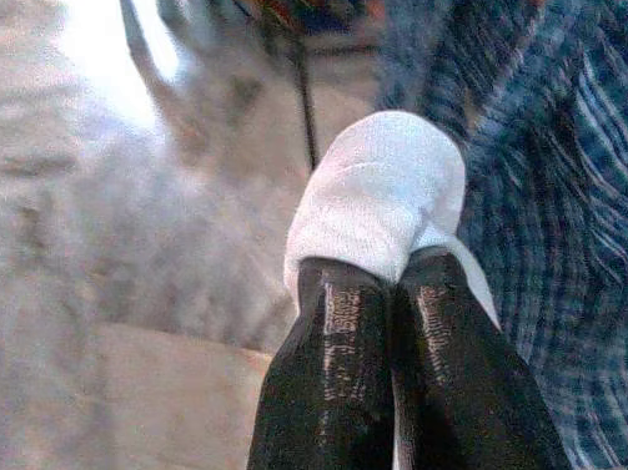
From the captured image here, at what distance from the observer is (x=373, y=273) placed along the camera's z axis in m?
0.079

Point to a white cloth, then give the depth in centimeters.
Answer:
[376,198], 9.0 centimeters

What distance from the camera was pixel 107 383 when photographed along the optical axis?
33.08 inches

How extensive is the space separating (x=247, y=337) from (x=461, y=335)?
0.839 meters

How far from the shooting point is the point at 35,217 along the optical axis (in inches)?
42.19

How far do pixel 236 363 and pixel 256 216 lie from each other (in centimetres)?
32.4

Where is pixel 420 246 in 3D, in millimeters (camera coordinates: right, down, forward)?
(19, 2, 88)

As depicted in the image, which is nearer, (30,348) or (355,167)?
(355,167)

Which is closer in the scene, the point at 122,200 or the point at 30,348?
the point at 30,348

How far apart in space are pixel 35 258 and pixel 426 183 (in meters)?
1.064

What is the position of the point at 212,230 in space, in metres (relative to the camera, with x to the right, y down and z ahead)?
(-0.205, -0.009, 1.029)

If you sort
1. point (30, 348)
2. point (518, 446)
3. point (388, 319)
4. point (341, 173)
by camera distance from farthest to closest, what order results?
point (30, 348) > point (341, 173) > point (388, 319) > point (518, 446)

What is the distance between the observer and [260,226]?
1032 mm

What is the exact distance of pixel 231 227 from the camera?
1.032 meters

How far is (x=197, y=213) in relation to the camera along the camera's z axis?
3.476ft

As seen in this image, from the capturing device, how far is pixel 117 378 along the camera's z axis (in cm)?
84.5

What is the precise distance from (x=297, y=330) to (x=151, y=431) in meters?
0.817

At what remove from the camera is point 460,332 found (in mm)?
64
